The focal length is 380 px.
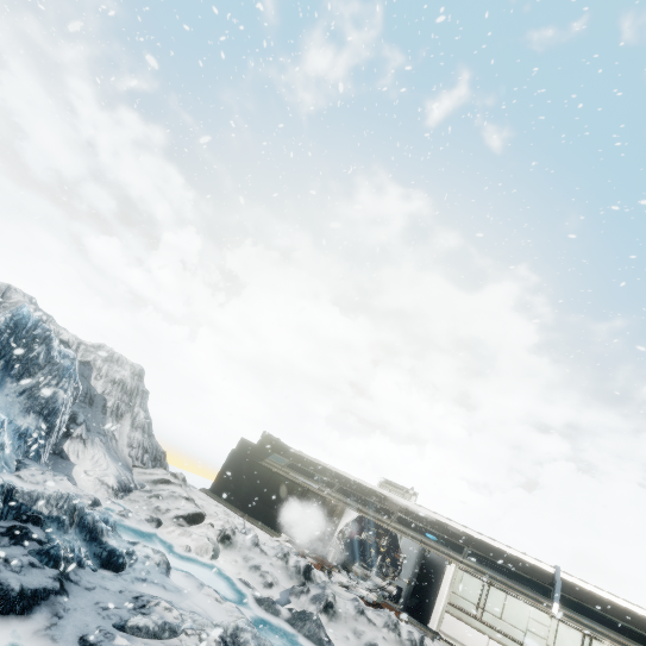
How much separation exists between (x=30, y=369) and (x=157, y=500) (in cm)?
823

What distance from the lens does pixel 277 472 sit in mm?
21815

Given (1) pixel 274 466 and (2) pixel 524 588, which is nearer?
(2) pixel 524 588

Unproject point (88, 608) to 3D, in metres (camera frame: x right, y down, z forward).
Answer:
(-4.45, 5.47, 7.13)

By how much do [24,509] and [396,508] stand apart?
17.2 meters

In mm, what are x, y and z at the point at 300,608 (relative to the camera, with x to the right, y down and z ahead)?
(-776, 10113, 12970)

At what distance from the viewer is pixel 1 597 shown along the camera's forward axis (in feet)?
20.0

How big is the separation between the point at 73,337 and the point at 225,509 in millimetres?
13447

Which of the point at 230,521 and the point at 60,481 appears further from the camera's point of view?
the point at 230,521

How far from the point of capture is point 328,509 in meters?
19.7

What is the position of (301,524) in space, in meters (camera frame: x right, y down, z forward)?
(-1.10, 10.70, 19.63)

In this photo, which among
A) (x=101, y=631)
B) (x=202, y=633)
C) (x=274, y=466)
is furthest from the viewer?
(x=274, y=466)

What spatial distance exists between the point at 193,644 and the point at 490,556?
1546cm

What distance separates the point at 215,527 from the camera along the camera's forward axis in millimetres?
15957

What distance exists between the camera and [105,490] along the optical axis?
1537cm

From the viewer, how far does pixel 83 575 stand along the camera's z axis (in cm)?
815

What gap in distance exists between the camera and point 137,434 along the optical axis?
21.4m

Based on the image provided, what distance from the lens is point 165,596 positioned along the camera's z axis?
9347 millimetres

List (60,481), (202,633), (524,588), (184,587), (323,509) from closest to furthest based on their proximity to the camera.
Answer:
1. (202,633)
2. (184,587)
3. (60,481)
4. (524,588)
5. (323,509)

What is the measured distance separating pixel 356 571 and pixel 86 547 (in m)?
18.7

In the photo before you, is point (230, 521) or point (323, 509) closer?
point (230, 521)

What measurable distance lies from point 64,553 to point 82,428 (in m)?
11.4

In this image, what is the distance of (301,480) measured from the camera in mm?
21480
